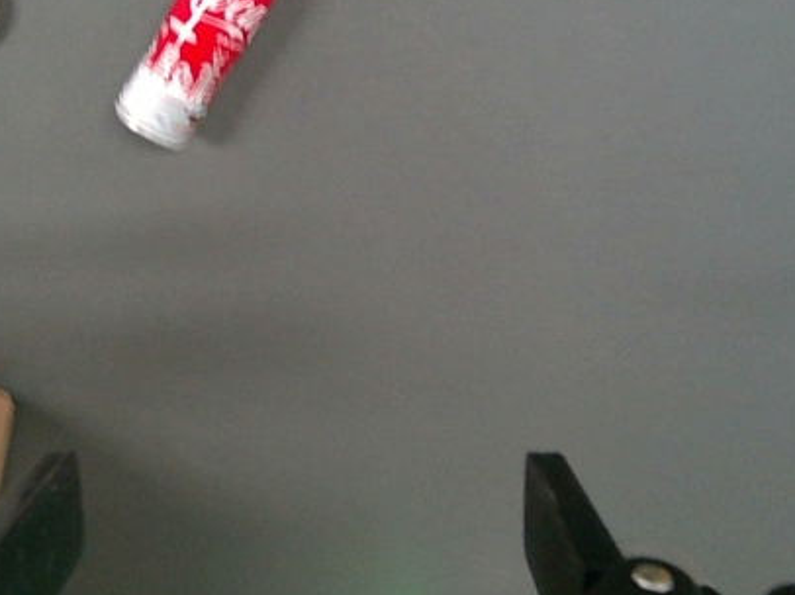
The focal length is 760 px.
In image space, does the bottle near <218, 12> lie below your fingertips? no
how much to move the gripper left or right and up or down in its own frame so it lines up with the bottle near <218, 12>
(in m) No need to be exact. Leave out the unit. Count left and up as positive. [0.07, 0.13]
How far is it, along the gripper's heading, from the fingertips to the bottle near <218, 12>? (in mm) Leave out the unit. 313
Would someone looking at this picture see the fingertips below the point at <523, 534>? no
